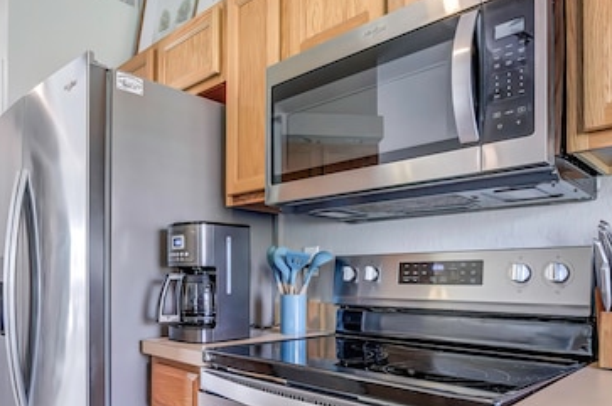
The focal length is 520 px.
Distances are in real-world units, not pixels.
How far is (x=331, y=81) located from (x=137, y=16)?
6.52 feet

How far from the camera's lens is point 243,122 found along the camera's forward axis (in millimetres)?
1830

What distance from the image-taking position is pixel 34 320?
5.68 ft

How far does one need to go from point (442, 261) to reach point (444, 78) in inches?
21.6

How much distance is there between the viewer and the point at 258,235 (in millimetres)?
2071

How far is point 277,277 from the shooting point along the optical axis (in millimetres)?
1844

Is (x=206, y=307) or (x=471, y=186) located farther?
(x=206, y=307)

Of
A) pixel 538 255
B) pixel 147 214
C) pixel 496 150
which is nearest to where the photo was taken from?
pixel 496 150

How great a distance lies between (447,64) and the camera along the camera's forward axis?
1.24 metres

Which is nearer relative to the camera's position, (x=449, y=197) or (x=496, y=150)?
(x=496, y=150)

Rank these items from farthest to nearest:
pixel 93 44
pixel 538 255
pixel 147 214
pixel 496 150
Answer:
pixel 93 44 → pixel 147 214 → pixel 538 255 → pixel 496 150

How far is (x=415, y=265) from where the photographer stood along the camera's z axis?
1595 millimetres

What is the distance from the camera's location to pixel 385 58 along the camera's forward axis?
1.36m

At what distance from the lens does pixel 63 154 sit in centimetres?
165

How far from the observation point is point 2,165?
205 cm

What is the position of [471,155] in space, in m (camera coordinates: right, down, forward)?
(0.35, -0.10, 1.17)

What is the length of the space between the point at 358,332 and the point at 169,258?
2.15ft

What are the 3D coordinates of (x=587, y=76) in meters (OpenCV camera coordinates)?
(0.56, -0.25, 1.14)

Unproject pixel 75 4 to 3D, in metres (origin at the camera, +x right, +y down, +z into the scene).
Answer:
(-1.20, -1.02, 2.69)

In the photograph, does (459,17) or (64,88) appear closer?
(459,17)

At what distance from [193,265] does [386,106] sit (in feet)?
2.40

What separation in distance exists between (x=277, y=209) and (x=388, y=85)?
68 cm

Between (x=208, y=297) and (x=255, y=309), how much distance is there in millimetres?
446
